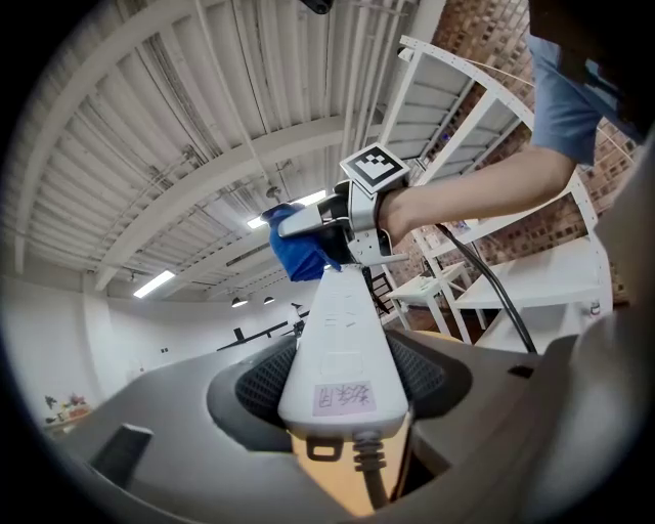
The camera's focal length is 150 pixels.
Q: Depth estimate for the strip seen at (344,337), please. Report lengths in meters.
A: 0.10m
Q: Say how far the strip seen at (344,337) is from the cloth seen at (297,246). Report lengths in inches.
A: 5in
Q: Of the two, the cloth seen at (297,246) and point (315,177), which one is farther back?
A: point (315,177)
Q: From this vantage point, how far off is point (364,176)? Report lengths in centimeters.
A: 16cm
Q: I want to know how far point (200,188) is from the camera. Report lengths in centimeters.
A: 123cm
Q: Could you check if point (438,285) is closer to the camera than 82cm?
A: no
